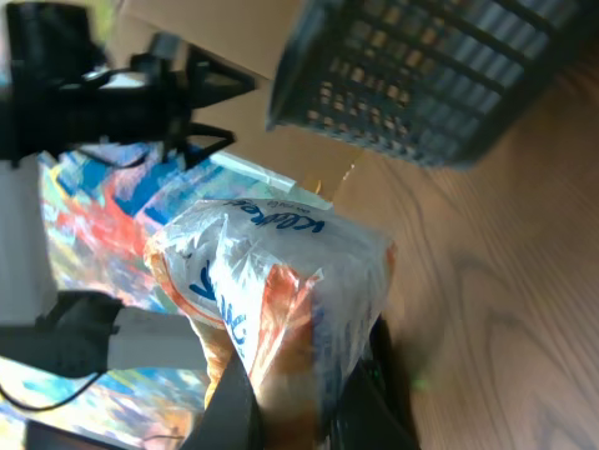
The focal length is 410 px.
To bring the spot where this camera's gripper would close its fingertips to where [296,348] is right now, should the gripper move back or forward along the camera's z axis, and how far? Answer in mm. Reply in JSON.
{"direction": "back", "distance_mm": 28}

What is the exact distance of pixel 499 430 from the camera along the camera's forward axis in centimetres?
37.7

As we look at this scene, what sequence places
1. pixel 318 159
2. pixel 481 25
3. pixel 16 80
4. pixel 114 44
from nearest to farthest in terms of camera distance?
pixel 16 80 → pixel 481 25 → pixel 114 44 → pixel 318 159

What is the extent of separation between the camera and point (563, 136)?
1.430 ft

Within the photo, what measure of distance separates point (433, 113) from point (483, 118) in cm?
6.5

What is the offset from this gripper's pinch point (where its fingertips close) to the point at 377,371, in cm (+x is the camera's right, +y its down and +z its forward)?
(10.9, 16.2, 45.3)

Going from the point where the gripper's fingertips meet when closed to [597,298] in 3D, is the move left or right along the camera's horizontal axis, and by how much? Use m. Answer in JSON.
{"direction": "right", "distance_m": 0.250}

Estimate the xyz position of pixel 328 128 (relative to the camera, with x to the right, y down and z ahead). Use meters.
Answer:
(0.035, -0.117, 0.491)

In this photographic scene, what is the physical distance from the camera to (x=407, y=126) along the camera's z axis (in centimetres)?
49.9

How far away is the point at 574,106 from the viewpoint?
43.6 centimetres

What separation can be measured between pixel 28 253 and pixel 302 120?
332 millimetres

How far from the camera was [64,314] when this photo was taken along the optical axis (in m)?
0.451

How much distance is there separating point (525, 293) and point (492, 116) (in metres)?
0.218

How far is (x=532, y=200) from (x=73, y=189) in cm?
100.4

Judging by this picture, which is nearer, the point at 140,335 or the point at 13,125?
the point at 13,125

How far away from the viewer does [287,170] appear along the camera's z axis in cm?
100.0

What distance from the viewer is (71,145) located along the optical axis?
386mm

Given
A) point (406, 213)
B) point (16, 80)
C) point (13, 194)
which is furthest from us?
point (406, 213)

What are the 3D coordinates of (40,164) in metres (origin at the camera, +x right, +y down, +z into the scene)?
(-0.265, -0.062, 0.399)

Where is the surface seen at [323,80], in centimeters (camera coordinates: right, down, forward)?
(2.6, -15.6, 43.9)

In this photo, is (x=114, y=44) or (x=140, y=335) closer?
(x=140, y=335)

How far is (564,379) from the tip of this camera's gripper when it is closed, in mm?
346

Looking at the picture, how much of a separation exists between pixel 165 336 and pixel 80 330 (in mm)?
92

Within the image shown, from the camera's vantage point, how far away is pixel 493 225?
0.482 m

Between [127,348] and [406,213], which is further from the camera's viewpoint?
[406,213]

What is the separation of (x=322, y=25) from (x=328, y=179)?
2.038 ft

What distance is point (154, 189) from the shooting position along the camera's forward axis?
1019 millimetres
